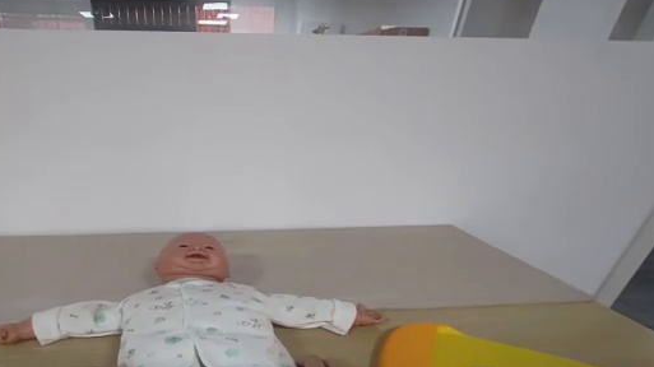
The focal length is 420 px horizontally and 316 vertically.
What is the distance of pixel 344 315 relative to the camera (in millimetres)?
546

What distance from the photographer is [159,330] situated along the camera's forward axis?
1.279ft

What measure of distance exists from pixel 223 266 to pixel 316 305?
15.4cm

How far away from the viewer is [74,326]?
0.44 m

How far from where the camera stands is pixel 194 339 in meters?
0.37

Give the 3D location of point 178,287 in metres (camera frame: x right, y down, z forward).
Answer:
(-0.188, 0.177, 0.493)

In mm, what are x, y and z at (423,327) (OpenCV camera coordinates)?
(129, 259, 566)

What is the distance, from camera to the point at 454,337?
0.55 metres

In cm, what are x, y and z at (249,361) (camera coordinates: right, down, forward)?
(-6.9, 22.6, 36.0)

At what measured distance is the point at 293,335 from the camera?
0.51 meters

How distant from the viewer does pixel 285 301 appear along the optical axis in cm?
55.0

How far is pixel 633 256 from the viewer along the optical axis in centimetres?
128.1

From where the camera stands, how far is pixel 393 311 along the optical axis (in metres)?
0.61
